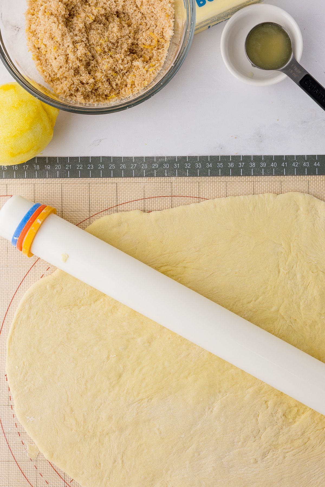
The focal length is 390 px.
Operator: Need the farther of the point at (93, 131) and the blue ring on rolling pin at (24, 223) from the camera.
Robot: point at (93, 131)
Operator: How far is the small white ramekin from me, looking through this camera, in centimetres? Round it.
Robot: 39
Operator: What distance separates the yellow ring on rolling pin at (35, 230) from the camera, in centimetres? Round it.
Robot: 34
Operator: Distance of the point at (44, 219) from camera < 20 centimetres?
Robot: No.
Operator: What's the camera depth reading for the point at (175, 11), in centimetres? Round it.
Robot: 36
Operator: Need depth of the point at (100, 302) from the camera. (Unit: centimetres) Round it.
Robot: 37
